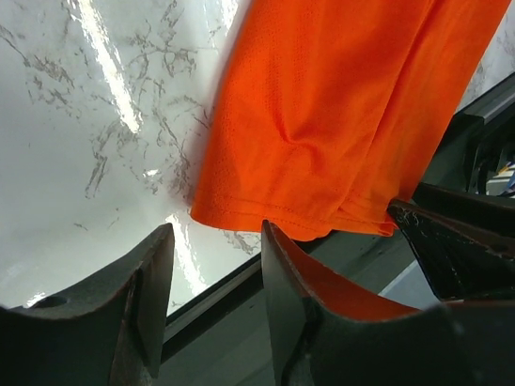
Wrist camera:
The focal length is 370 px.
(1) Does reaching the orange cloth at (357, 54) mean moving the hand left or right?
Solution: Right
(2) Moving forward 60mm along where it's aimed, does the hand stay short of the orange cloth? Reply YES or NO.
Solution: YES
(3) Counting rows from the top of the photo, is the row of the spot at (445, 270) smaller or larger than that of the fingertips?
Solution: Larger
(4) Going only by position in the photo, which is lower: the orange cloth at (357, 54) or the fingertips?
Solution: The fingertips
